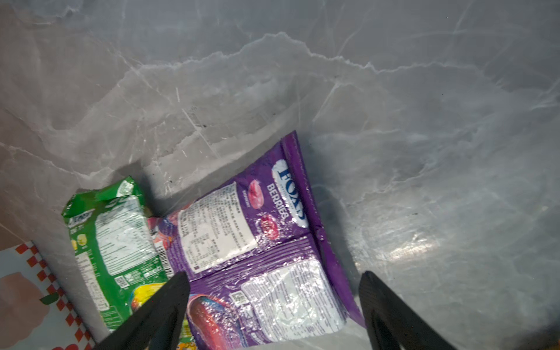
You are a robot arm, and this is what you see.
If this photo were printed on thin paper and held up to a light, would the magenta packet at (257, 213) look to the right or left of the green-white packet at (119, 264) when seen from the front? Right
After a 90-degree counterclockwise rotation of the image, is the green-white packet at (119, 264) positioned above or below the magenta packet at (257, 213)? Below
